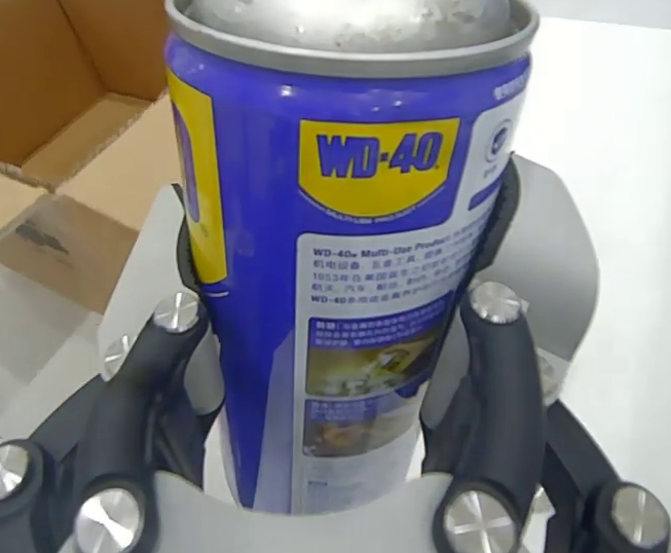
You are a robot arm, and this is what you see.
From the camera's point of view, which is nearer: the surface at (265, 362) or the surface at (429, 56)? Answer in a sentence.
Answer: The surface at (429, 56) sits closer.
hey which is further back, the surface at (330, 184) or the surface at (446, 407)
Answer in a sentence.
Answer: The surface at (446, 407) is further.
Depth estimate for the surface at (145, 71), please. Answer in a sentence.
Answer: It's roughly 48.3 cm from the lens.
